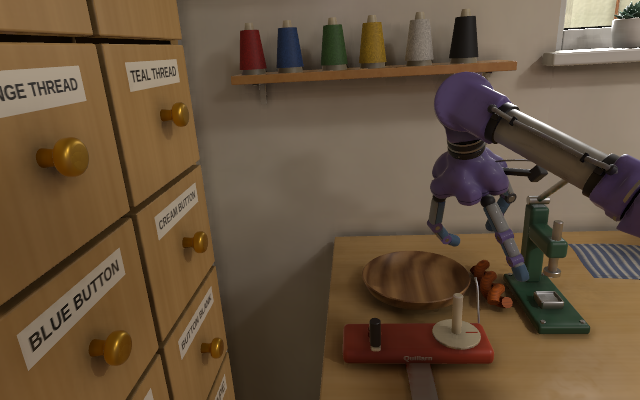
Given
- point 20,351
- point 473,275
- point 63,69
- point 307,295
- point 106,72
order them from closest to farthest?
point 20,351, point 63,69, point 106,72, point 473,275, point 307,295

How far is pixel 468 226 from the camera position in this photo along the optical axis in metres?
1.232

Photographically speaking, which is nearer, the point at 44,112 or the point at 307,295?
the point at 44,112

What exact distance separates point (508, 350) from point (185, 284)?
2.027ft

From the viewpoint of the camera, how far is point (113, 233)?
25.6 cm

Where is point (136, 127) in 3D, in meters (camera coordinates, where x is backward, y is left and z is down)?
(-0.287, 0.120, -0.048)

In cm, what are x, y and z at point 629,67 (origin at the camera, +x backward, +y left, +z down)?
(-106.8, -75.6, -32.3)

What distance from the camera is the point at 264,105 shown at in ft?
3.807

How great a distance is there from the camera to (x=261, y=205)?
4.116 ft

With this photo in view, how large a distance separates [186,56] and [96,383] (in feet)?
3.405

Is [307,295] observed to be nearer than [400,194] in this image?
No

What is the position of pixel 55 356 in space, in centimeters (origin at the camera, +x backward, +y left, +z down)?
(-20.5, 12.4, 7.3)

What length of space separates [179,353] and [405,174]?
937 mm

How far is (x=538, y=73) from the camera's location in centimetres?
108.7

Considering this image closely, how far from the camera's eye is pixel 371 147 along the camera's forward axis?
1177 millimetres

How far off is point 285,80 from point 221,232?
1.671ft

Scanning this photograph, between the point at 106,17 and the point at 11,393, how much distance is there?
20.1 cm

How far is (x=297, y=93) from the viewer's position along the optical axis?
114.4 centimetres

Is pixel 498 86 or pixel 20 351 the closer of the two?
pixel 20 351

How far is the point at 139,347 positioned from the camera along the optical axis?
0.282 meters

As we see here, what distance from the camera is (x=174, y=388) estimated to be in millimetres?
333

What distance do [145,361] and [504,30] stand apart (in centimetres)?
108.6

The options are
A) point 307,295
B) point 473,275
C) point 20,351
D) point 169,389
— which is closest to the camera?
point 20,351
